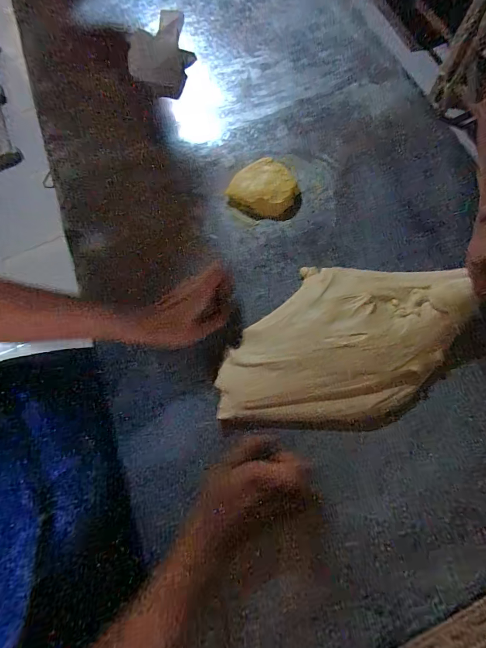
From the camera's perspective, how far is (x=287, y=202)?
495 mm

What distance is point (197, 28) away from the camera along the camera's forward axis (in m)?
0.576

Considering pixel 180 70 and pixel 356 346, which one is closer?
pixel 356 346

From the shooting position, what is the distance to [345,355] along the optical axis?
428mm

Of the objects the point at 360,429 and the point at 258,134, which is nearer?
the point at 360,429

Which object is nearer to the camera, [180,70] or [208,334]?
[208,334]

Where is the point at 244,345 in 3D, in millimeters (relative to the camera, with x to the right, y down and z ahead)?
(6, 20, 460)

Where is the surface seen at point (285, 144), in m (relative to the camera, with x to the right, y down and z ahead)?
(0.073, -0.299, 0.516)

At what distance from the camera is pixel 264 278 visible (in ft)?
1.628

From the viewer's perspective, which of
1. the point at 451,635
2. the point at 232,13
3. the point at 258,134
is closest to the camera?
the point at 451,635

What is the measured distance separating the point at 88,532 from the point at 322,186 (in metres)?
0.518

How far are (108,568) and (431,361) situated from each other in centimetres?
41.7

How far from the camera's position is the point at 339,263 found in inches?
18.87

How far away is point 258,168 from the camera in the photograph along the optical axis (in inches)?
19.38

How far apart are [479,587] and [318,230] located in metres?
0.437

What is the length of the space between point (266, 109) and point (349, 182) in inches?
7.83

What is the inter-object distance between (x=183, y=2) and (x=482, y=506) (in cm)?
99.3

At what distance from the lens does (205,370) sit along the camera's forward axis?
1.513 ft

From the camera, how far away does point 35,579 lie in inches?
16.02

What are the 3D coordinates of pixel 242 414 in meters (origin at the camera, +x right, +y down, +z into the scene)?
(0.004, 0.102, 0.455)

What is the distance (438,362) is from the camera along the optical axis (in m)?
0.429

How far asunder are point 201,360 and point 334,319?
17.6 centimetres

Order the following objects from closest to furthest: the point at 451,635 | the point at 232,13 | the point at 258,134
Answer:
the point at 451,635, the point at 258,134, the point at 232,13
